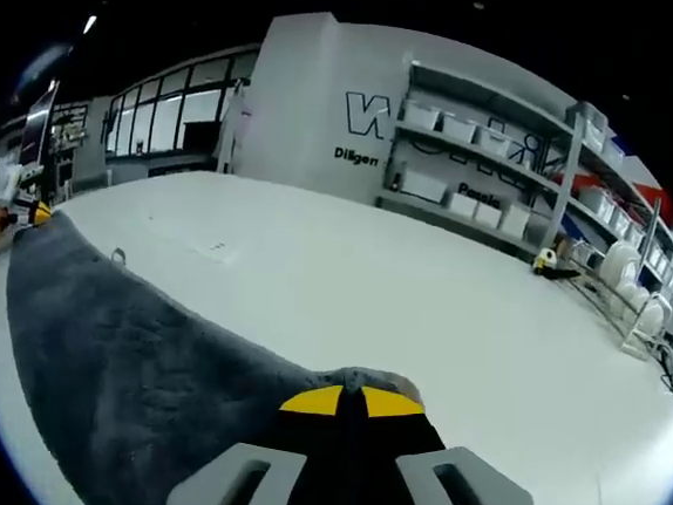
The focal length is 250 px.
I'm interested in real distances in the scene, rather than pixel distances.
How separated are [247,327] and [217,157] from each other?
2.55m

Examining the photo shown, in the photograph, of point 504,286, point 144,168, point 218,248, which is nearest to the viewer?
point 218,248

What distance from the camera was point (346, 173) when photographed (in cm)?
244.6

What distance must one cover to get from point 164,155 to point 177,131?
223.5 cm

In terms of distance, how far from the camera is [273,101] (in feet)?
7.40

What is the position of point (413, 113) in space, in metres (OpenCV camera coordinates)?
(0.600, -1.141, 1.711)

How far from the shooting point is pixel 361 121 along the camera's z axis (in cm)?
224.2

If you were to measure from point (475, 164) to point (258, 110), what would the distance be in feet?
7.55

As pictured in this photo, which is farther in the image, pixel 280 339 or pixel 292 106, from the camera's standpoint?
pixel 292 106

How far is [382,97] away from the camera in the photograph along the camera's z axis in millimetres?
2105

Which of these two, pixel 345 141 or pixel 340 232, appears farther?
pixel 345 141

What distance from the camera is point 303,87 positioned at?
7.148 ft

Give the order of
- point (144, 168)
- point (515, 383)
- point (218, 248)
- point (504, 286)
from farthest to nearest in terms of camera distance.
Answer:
point (144, 168) > point (504, 286) > point (218, 248) > point (515, 383)

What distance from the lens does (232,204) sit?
0.54 meters

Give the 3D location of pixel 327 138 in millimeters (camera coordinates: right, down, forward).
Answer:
(-97, -1178, 2376)

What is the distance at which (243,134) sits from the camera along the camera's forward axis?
2340mm

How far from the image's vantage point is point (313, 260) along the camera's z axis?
0.34 metres

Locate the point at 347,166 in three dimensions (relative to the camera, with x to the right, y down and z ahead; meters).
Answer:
(0.108, -0.873, 2.422)

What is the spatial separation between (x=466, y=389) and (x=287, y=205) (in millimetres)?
550

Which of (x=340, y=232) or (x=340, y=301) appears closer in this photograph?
(x=340, y=301)

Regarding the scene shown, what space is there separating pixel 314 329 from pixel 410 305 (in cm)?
13.2

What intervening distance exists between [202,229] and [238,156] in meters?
2.54

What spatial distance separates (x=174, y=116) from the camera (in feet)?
10.75
